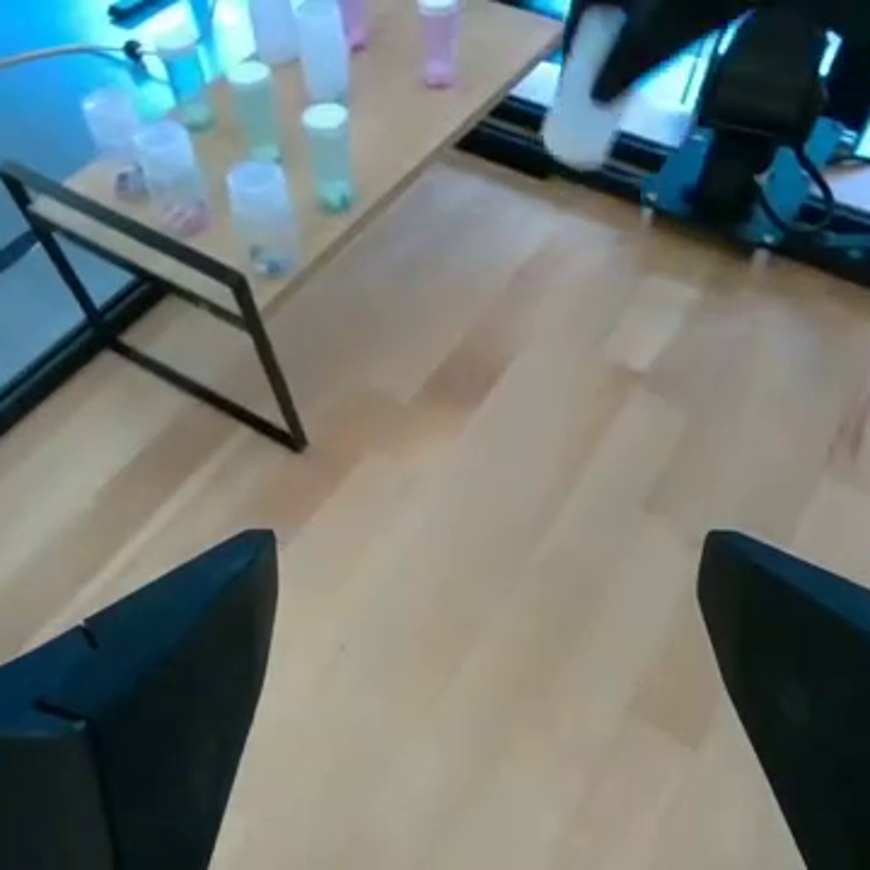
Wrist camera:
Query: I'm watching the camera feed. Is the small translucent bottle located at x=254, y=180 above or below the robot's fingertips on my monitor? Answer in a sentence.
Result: The small translucent bottle located at x=254, y=180 appears above the robot's fingertips in the photo.
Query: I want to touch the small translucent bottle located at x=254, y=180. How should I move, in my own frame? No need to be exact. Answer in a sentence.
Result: Getting the fingertips onto the small translucent bottle located at x=254, y=180 requires moving 10 cm to the left, 4 cm up and 36 cm forward.
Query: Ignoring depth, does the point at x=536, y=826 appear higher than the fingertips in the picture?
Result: No.
